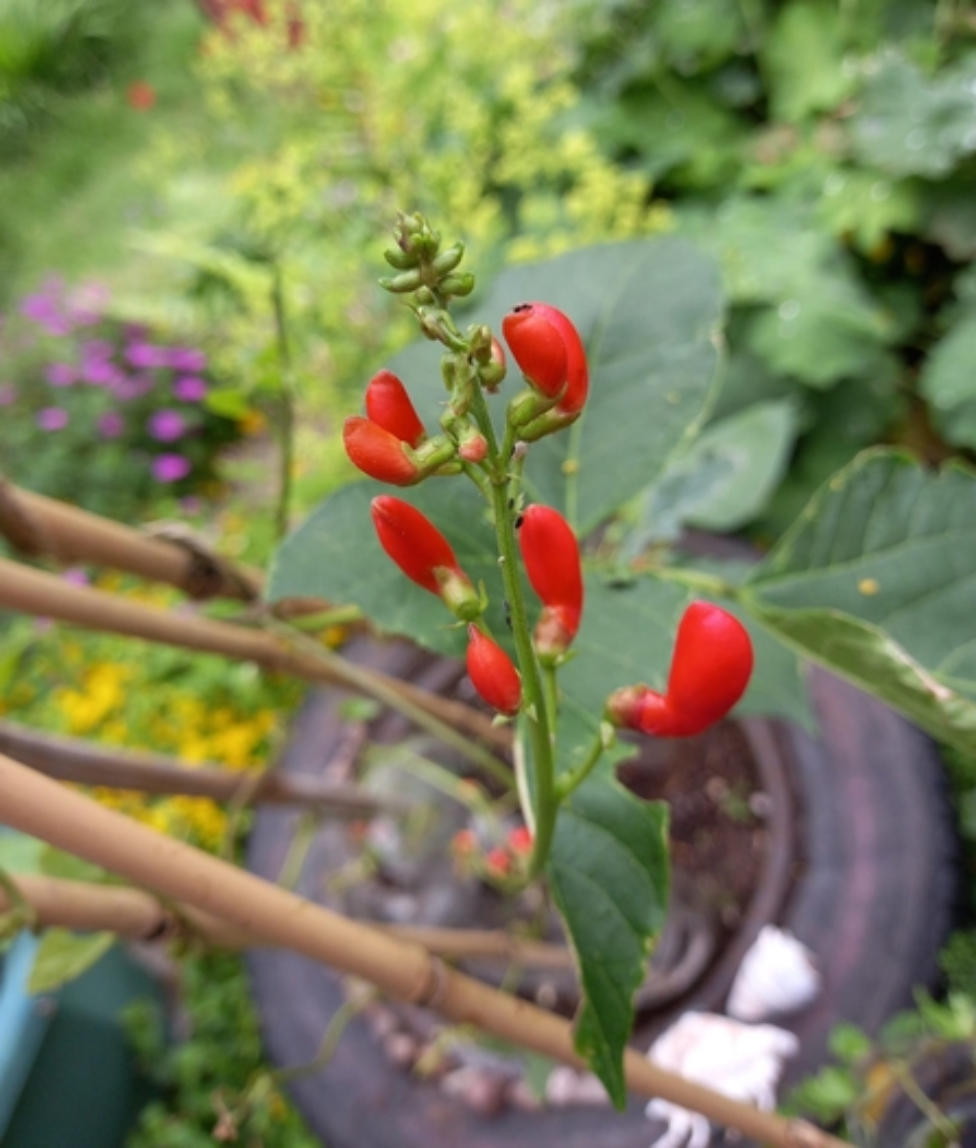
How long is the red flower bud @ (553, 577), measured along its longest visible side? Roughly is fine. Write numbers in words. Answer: twenty-one millimetres
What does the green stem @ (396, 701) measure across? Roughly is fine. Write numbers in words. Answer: four millimetres
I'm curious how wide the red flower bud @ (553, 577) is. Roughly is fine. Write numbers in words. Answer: eight millimetres
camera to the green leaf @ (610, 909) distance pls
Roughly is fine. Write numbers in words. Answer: one hundred seventy-nine millimetres
